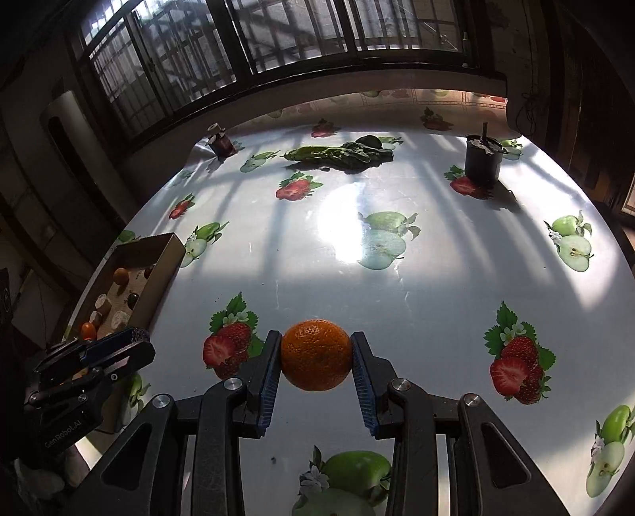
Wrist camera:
What depth does the camera see the spot at column 435, row 283 at (centimetres)? Number only.

20.5

What depth does the camera see the spot at column 414, row 260 at (centimetres)? Number only.

22.7

What depth does the camera see the spot at column 297, row 363 at (centimetres)? Number only.

10.3

What depth does the camera see the spot at column 177, row 153 at (centimetres)? Number only.

131.1

